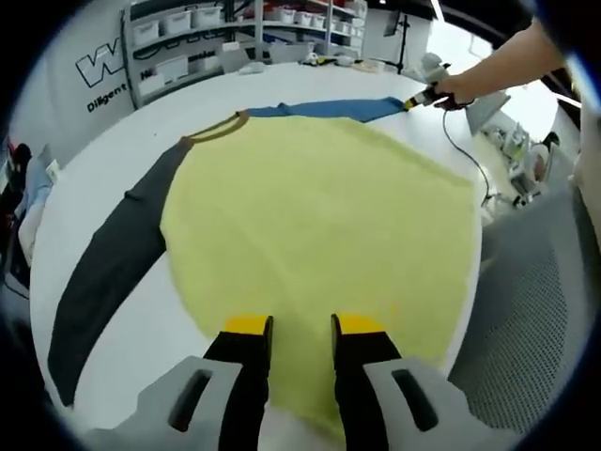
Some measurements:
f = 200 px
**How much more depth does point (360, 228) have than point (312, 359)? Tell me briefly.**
Seen from the camera, point (360, 228) lies further off than point (312, 359) by about 6.9 centimetres.

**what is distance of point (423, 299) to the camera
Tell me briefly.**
Point (423, 299) has a depth from the camera of 13.8 centimetres.

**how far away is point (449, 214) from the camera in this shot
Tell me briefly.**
Point (449, 214) sits 20.0 centimetres from the camera.

